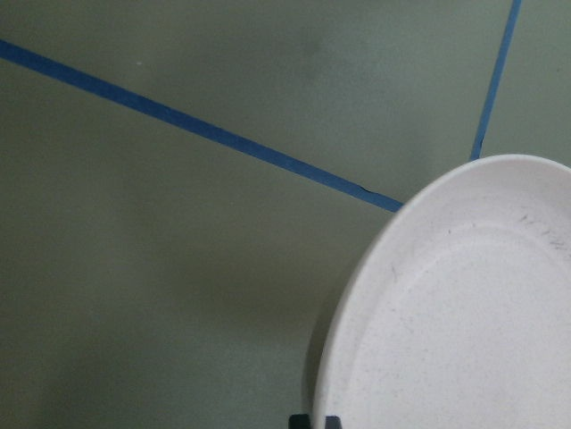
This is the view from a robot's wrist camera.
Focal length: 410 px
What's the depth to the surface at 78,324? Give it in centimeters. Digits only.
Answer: 26.5
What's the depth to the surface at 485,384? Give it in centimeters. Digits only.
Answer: 20.4
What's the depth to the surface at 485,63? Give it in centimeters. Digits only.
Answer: 37.5
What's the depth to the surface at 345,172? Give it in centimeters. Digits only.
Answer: 32.9
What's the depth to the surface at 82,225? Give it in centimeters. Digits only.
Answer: 26.2
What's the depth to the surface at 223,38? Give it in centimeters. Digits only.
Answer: 28.8
